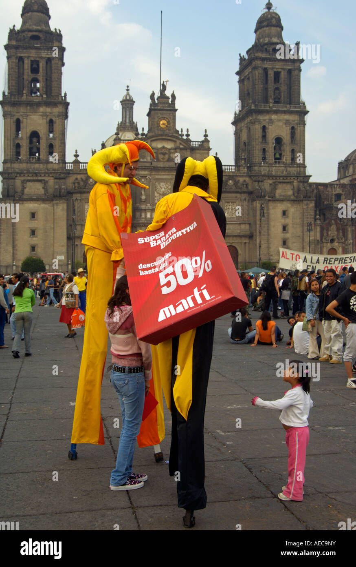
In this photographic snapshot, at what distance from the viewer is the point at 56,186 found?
183ft

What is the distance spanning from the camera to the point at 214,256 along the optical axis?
317 centimetres

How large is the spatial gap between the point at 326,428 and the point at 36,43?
5834 centimetres

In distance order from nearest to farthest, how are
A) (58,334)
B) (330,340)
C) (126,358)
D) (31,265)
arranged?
(126,358)
(330,340)
(58,334)
(31,265)

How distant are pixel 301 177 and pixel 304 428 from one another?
57.2 metres

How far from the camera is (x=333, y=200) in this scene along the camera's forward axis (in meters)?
64.3

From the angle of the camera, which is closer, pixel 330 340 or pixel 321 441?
pixel 321 441

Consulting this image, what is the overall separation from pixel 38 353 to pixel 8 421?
4713 mm

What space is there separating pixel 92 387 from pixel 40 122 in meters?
55.3

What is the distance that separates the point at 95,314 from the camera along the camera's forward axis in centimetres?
430

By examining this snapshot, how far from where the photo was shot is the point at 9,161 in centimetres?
5509

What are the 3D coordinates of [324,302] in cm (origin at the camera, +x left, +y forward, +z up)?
(-236, 919, -30)

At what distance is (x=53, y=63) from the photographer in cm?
5562

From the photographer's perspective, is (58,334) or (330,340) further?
(58,334)

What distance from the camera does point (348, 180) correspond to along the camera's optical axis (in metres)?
71.5

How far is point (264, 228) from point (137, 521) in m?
55.7

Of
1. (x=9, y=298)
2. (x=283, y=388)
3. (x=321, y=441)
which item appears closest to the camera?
(x=321, y=441)

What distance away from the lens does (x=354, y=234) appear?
199ft

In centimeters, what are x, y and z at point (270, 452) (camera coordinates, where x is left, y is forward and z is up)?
(-73, 450, -133)

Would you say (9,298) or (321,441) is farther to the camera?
(9,298)

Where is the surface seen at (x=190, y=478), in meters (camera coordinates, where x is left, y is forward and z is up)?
(-0.07, 3.20, -1.09)

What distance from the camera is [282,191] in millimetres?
58781

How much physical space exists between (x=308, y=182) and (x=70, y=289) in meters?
50.9
